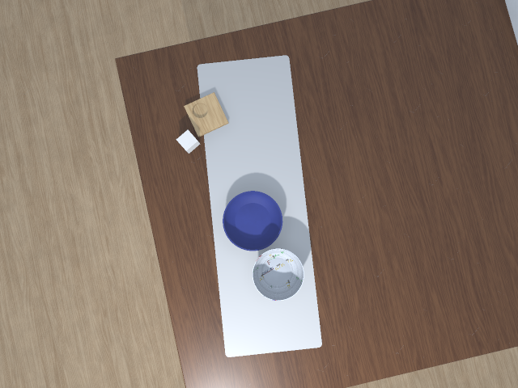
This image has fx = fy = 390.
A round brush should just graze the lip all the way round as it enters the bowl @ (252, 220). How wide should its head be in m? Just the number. 0.124
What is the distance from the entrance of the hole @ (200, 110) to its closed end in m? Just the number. 0.006
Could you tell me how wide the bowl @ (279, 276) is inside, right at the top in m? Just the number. 0.105
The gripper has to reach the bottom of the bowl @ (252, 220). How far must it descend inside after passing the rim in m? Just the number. 0.028
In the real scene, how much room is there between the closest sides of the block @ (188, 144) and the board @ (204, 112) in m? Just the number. 0.007
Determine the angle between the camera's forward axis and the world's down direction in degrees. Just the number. 4
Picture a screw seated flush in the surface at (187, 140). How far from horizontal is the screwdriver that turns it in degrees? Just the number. 90
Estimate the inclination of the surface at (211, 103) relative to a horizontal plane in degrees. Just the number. 1
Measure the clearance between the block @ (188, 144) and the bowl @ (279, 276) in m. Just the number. 0.279
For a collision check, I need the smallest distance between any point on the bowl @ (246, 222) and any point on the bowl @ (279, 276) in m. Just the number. 0.009
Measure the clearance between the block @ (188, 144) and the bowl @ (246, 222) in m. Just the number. 0.146
